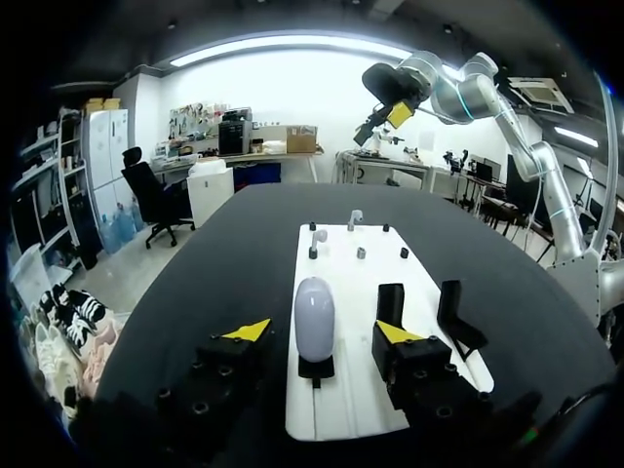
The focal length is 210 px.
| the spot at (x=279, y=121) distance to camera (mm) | 2544 |
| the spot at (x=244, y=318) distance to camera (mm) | 172 |
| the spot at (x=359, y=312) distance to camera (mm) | 178 |
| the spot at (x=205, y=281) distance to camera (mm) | 211 |
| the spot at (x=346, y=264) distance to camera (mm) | 244 |
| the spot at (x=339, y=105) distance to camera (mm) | 2508 |
